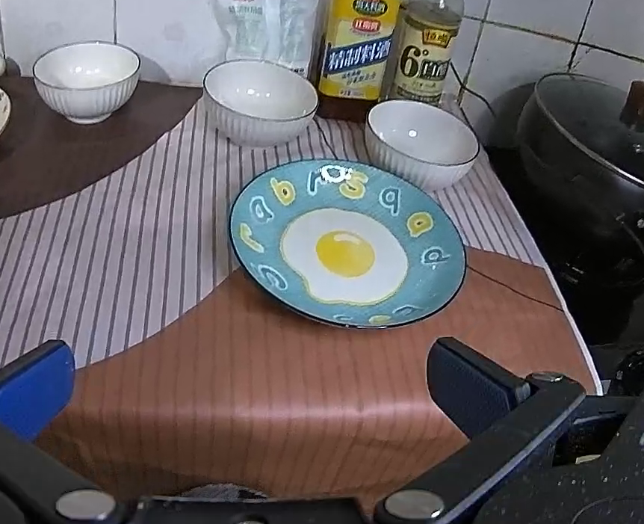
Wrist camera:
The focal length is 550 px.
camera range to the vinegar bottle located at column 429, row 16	57 cm.
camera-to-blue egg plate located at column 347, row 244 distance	49 cm.
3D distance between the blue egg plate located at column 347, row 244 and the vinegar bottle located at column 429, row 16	28 cm.
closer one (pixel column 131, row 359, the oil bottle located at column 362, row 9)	Pixel column 131, row 359.
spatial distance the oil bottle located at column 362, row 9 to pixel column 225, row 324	36 cm.
